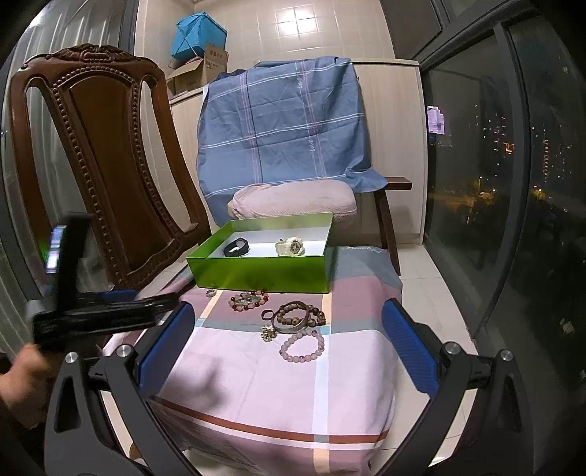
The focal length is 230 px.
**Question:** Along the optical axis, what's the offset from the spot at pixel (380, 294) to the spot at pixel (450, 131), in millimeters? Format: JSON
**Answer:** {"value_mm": 440}

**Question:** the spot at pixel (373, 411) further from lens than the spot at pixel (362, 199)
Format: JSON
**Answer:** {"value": false}

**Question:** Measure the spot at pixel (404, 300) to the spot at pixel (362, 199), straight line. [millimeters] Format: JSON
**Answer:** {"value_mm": 619}

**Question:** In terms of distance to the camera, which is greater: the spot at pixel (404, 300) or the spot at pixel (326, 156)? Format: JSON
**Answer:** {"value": "spot at pixel (326, 156)"}

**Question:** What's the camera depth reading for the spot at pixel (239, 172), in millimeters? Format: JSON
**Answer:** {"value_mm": 1166}

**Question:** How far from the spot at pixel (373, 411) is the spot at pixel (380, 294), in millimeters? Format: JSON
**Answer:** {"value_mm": 201}

